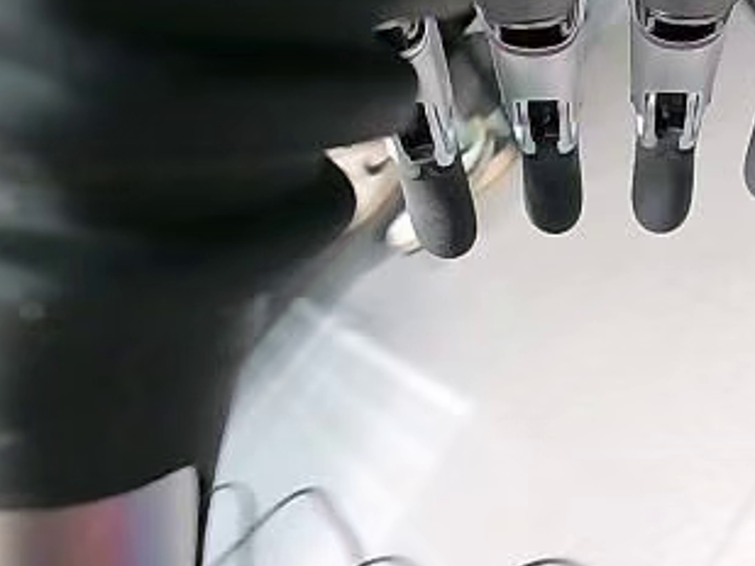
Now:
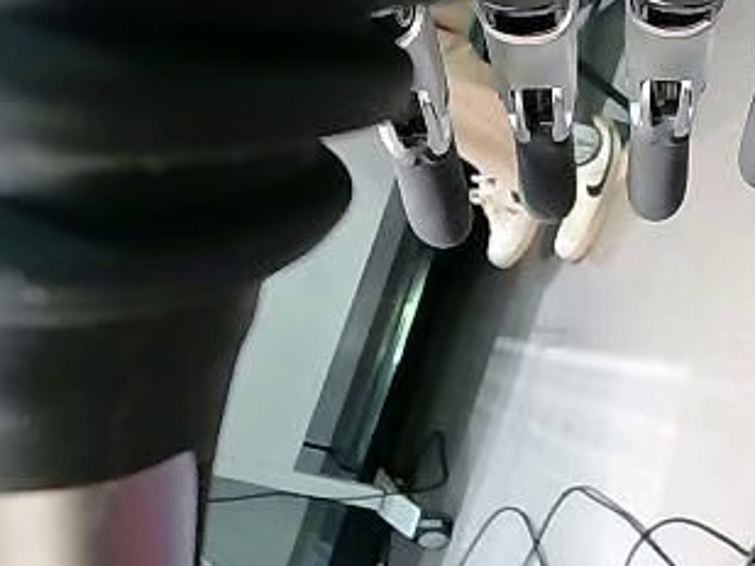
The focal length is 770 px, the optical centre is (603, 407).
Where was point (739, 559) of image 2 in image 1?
out of view
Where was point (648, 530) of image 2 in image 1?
[366, 561]
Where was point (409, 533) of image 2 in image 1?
hidden
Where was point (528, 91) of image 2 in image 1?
on the gripper
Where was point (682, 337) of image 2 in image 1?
[475, 373]
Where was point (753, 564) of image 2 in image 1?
out of view
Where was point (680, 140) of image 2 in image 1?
on the gripper
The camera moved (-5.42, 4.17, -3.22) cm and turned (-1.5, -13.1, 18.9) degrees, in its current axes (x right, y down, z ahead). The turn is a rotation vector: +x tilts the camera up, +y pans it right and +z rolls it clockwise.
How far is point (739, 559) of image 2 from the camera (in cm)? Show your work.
In image 1: out of view, so can't triangulate
Depth ≈ 81.0 cm
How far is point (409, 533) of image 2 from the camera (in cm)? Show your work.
In image 1: hidden, so can't triangulate
Depth ≈ 152.8 cm
